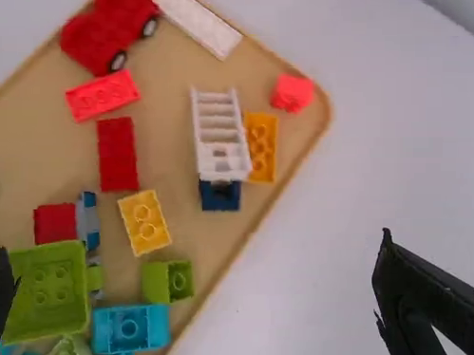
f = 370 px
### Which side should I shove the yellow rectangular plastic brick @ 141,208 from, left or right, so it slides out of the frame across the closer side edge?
Right

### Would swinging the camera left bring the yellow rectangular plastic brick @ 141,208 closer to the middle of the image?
Yes

